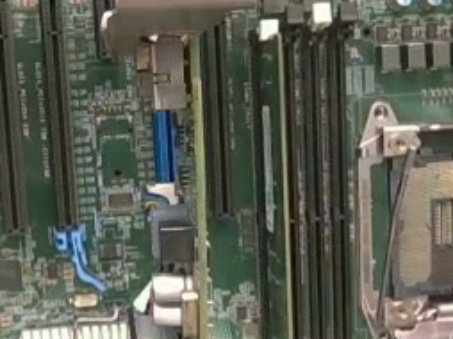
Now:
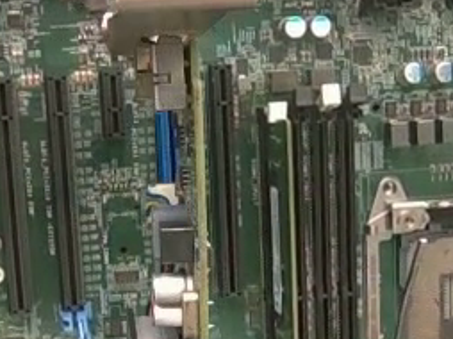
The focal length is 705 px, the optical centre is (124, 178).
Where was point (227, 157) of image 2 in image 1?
[220, 83]
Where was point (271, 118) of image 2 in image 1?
[263, 36]
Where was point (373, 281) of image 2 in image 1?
[365, 205]
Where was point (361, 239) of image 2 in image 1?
[352, 164]
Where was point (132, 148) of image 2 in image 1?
[126, 71]
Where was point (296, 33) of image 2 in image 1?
out of view
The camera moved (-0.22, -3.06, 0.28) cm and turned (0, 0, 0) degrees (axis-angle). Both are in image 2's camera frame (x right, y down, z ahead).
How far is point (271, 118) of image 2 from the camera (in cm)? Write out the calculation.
Same point in image 1: (263, 36)
Lens distortion: small
Without the rotation = (263, 36) rotated by (0, 0, 0) degrees = (263, 36)
Shift in y = 36 - 118 = -82 px
Pixels from centre = 36 - 178 = -142 px
Depth = (focal length * move down - pixels from centre * move ahead) / shift = (705 * (-3.06) - (-142) * 0.28) / (-82) = (-2157.3 - (-39.76)) / (-82) = -2117.54 / (-82) = 25.8 cm
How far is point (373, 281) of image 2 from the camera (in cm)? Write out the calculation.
Same point in image 1: (365, 205)
Lens distortion: small
Without the rotation = (365, 205) rotated by (0, 0, 0) degrees = (365, 205)
Shift in y = 205 - 281 = -76 px
Pixels from centre = 205 - 178 = 27 px
Depth = (focal length * move down - pixels from centre * move ahead) / shift = (705 * (-3.06) - 27 * 0.28) / (-76) = (-2157.3 - 7.56) / (-76) = -2164.86 / (-76) = 28.5 cm
